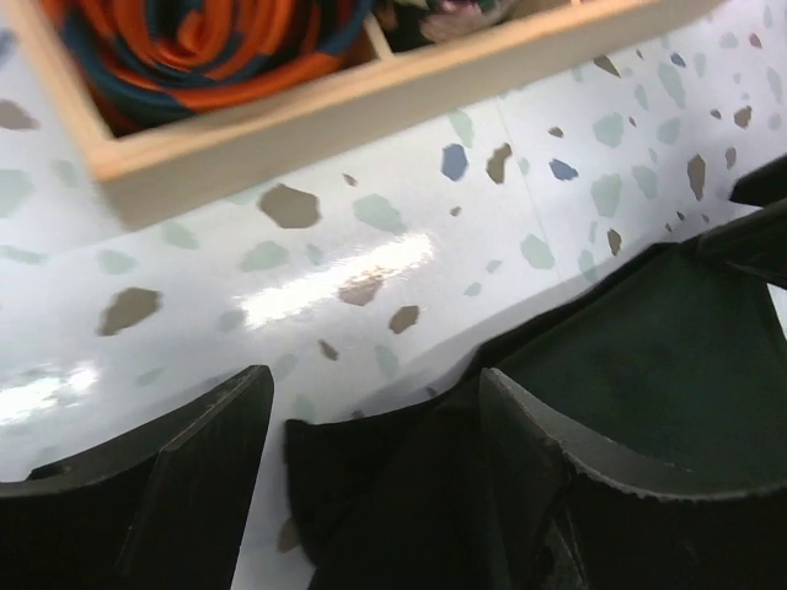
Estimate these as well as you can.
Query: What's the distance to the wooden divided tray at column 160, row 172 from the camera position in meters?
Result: 0.113 m
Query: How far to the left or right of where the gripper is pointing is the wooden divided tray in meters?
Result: 0.049 m to the left
